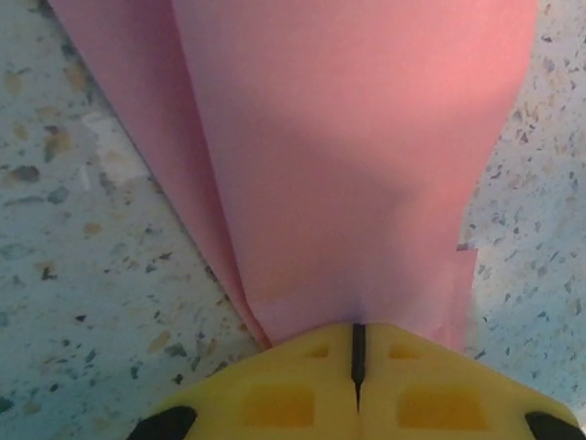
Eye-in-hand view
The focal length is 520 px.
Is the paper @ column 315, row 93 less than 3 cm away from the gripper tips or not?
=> No.
